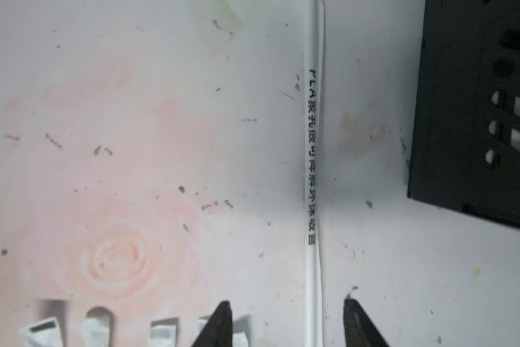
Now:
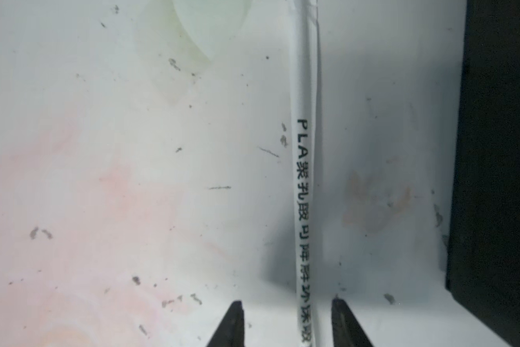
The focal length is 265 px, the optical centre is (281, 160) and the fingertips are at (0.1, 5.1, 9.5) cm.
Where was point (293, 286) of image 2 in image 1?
[302, 193]
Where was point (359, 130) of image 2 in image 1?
[351, 81]
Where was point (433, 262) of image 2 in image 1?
[399, 179]
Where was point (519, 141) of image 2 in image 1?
[451, 83]
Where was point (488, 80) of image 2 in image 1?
[434, 46]
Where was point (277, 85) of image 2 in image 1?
[294, 45]
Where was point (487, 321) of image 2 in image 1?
[431, 201]
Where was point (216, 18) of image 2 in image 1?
out of view
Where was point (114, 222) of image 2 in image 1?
[164, 144]
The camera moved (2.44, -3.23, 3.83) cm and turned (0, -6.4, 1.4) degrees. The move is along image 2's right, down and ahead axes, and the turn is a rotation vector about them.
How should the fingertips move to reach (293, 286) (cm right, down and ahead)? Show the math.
Same point in image 1: (302, 193)
Lens distortion: small
Without the rotation = (302, 193) rotated by (0, 6.4, -1.4) degrees = (333, 193)
Disparity in y = 193 - 286 = -93 px
Pixels from centre = 193 - 160 = 33 px
Depth = (focal length * move down - pixels from centre * move ahead) / disparity = (265 * (-3.23) - 33 * 3.83) / (-93) = (-855.95 - 126.39) / (-93) = -982.34 / (-93) = 10.6 cm
Right of the camera ≈ 0.5 cm
Down from the camera ≈ 4.7 cm
Offset = (right, down, depth) - fingertips = (0.5, 4.7, 10.6) - (0.1, 5.1, 9.5) = (0.4, -0.4, 1.1) cm
Between the fingers? maybe
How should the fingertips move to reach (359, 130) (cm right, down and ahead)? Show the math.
Same point in image 1: (351, 81)
Lens distortion: small, but non-square pixels can throw off triangulation
Depth ≈ 11.3 cm
Right of the camera = (x - centre x) * depth / focal length = (359 - 281) * 11.3 / 265 = 3.3 cm
Down from the camera = (y - centre y) * depth / focal length = (130 - 160) * 11.3 / 265 = -1.3 cm
Offset = (right, down, depth) - fingertips = (3.3, -1.3, 11.3) - (0.1, 5.1, 9.5) = (3.2, -6.4, 1.8) cm
Between the fingers? no
